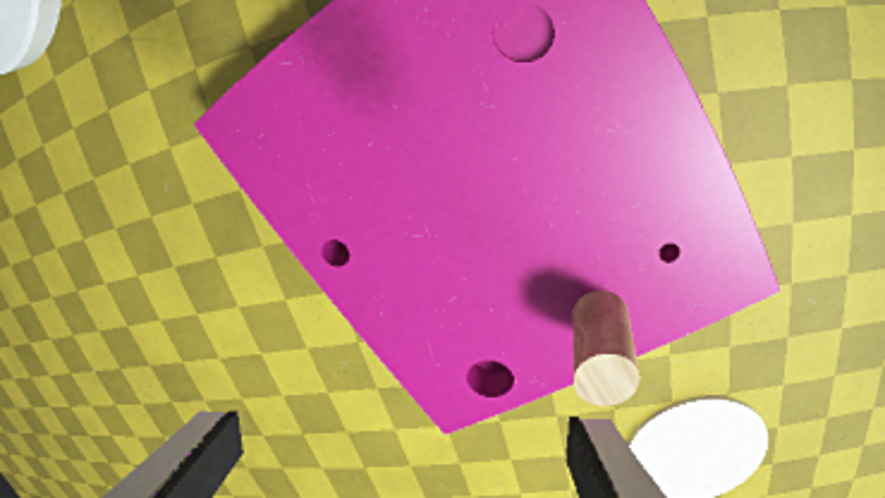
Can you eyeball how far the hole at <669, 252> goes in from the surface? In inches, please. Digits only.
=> 0.4
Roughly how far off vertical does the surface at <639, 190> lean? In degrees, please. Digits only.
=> 90
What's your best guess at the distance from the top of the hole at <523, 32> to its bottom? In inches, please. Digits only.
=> 0.2
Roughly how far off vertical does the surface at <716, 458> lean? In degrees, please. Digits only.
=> 90
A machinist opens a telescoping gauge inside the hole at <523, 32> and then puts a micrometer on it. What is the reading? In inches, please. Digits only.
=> 0.9
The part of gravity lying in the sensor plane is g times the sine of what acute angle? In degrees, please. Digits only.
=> 28
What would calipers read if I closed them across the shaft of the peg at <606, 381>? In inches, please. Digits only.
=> 0.9
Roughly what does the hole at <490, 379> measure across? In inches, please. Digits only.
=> 0.9
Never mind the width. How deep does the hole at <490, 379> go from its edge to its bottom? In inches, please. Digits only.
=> 0.8
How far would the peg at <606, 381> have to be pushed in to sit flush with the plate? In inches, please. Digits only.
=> 1.7
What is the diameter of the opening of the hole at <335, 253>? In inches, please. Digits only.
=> 0.5
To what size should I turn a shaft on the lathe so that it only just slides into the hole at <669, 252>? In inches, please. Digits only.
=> 0.4
